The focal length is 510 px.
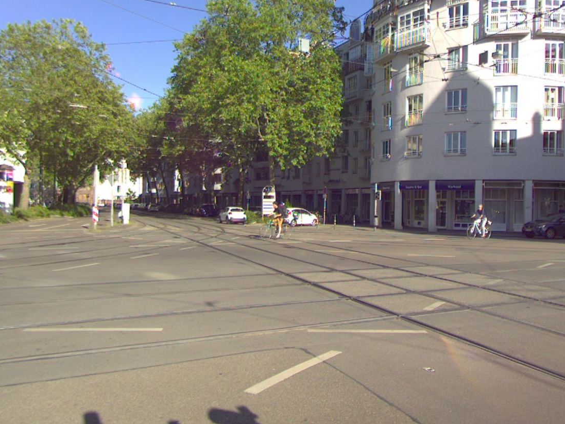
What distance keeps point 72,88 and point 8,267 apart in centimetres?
3238

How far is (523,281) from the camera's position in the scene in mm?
11352

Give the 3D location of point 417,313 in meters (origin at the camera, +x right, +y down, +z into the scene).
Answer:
(2.20, 1.58, 8.28)

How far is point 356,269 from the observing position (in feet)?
43.7

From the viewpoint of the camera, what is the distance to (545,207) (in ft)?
121

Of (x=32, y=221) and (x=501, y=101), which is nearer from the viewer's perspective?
(x=501, y=101)

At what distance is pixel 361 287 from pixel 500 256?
25.2ft

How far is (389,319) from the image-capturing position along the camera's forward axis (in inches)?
312

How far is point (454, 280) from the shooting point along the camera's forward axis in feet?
38.0

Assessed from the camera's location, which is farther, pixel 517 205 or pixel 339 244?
pixel 517 205

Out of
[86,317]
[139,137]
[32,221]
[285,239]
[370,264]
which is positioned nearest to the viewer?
[86,317]

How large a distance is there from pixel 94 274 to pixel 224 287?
397 centimetres

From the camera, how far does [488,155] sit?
33.2 m

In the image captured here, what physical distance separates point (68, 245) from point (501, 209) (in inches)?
1135

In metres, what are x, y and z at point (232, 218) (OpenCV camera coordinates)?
(-4.77, 0.61, 47.95)

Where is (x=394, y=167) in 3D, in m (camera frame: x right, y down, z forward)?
(8.28, -3.19, 37.33)

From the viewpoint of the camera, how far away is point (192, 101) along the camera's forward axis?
4835 cm

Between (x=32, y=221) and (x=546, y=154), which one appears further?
(x=32, y=221)

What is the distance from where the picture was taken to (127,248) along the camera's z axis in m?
18.8

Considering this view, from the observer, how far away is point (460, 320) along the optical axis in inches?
311

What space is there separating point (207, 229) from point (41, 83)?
71.2 feet

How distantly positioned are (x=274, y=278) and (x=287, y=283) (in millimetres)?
484

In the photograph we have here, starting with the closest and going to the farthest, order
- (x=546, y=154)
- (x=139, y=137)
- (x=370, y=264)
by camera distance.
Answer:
(x=370, y=264)
(x=546, y=154)
(x=139, y=137)
